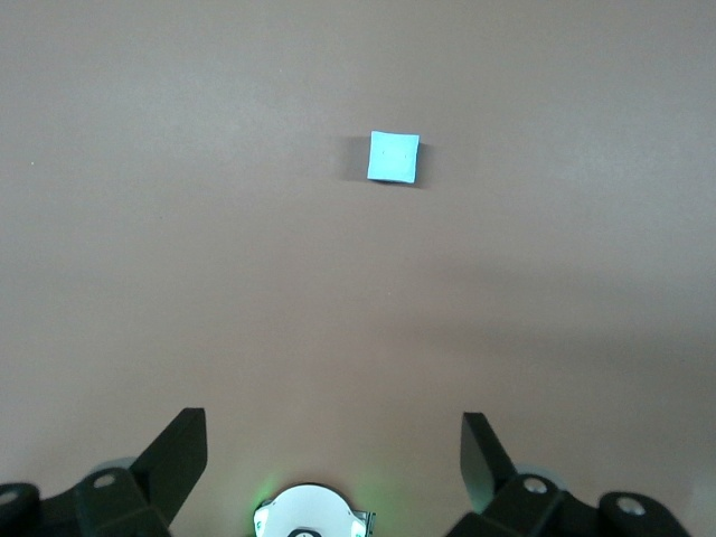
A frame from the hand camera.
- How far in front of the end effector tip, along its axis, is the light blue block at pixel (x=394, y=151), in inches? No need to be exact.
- Approx. 16 in.
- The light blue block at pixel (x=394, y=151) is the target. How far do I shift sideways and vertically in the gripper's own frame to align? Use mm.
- Right 51 mm, up 182 mm.
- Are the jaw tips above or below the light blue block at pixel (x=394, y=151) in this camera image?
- Below.
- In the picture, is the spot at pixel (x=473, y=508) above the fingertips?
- No.
